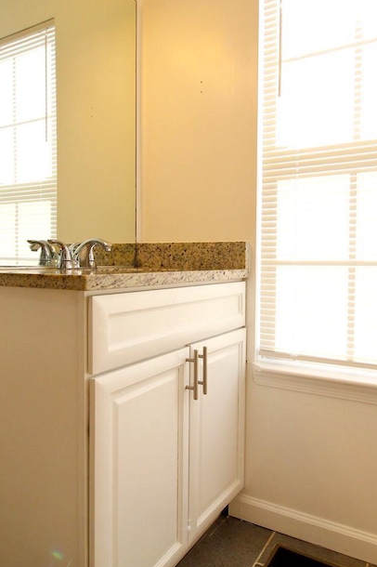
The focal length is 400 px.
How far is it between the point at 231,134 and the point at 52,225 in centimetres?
76

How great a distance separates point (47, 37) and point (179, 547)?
1.72 metres

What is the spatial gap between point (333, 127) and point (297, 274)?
0.53 meters

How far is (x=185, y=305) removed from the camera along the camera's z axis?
1.19 m

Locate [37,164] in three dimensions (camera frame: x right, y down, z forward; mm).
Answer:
(-524, -418, 1448)

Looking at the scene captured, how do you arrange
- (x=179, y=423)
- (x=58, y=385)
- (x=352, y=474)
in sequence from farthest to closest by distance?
(x=352, y=474), (x=179, y=423), (x=58, y=385)

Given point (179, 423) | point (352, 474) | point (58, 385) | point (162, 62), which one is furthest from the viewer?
point (162, 62)

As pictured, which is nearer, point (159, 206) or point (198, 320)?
point (198, 320)

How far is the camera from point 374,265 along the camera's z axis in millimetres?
1310

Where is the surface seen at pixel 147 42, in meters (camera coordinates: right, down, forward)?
(-0.18, -1.07, 1.79)

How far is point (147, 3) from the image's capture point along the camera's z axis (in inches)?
70.4

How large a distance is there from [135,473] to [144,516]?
0.14m

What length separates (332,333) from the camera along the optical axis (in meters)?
1.40

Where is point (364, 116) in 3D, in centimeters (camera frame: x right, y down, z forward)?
(60, -56, 132)

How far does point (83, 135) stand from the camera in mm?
1620

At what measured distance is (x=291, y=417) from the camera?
1478mm

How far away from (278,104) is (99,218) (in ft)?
2.74

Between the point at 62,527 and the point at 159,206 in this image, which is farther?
the point at 159,206

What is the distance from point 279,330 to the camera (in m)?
1.51

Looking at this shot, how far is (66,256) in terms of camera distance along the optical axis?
55.7 inches

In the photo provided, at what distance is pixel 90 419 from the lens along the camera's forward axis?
883 millimetres

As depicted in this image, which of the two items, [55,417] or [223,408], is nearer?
[55,417]

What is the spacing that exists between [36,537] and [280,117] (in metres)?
1.50
